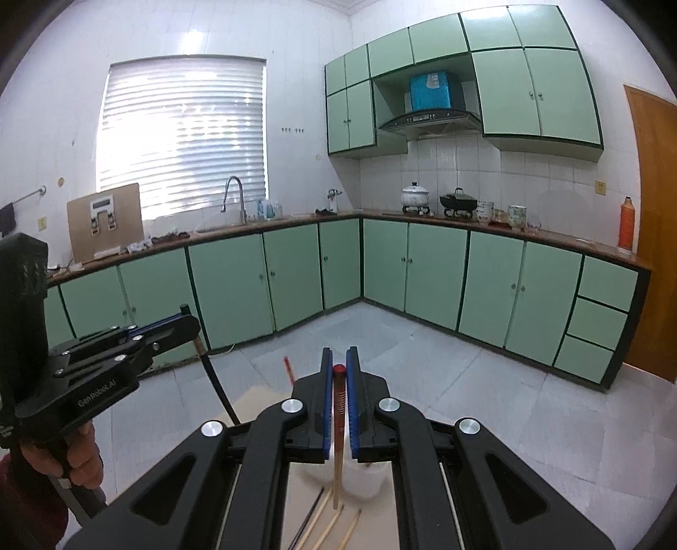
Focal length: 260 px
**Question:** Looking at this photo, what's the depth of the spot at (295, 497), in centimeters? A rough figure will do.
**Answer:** 32

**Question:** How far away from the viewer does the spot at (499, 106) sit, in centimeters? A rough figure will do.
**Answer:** 102

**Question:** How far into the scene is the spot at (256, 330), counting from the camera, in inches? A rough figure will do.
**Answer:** 65

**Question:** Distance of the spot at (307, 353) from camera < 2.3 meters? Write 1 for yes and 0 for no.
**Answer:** 1

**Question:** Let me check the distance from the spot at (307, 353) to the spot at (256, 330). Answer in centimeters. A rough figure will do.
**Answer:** 38

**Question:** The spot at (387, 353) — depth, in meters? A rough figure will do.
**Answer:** 1.55

